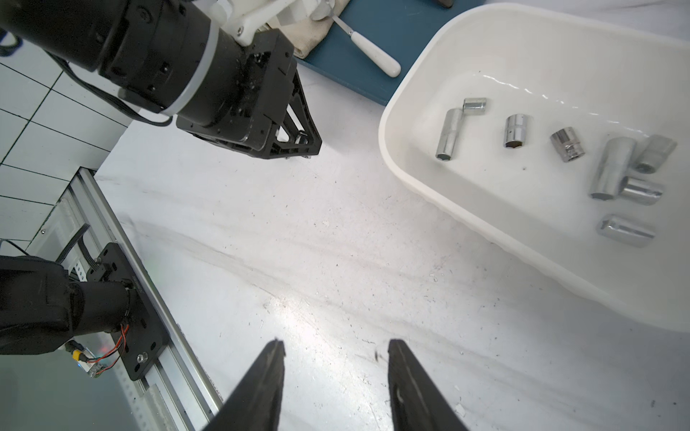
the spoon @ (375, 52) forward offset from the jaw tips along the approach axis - 28.7cm
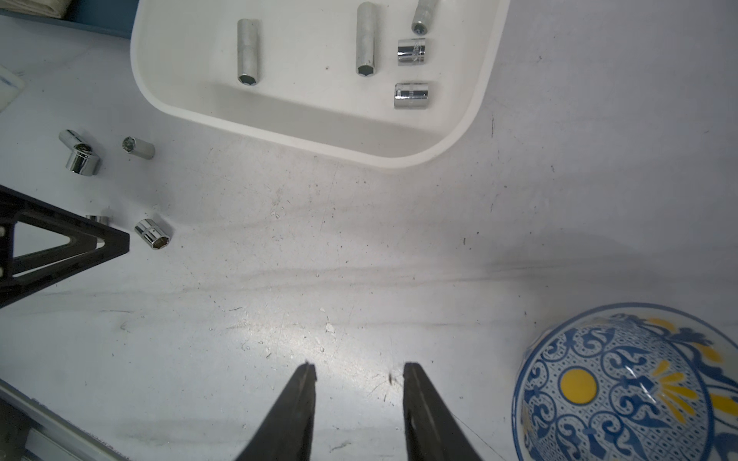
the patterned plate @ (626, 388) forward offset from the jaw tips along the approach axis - 4.9cm
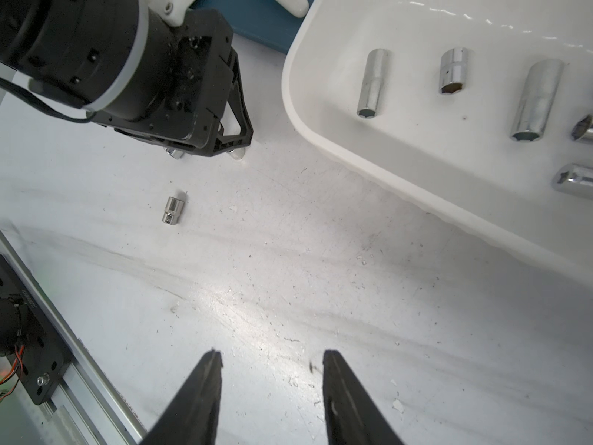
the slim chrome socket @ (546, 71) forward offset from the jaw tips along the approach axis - 13.9cm
